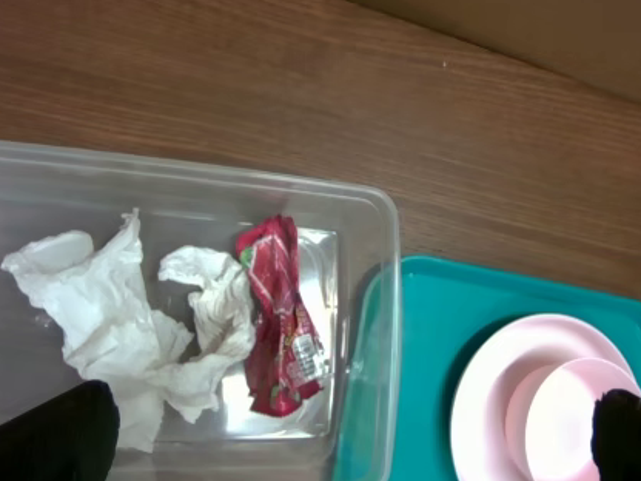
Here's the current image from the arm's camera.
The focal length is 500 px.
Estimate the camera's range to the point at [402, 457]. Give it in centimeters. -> That's 39.2 centimeters.
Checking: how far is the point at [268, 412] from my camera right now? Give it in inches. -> It's 13.5 inches away.
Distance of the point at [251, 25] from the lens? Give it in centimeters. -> It's about 42.3 centimeters away.
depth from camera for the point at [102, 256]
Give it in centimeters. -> Its depth is about 32.6 centimeters.
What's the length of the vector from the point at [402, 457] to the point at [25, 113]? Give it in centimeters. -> Estimated: 38.5 centimeters.
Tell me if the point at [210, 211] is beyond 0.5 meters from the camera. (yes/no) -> No.
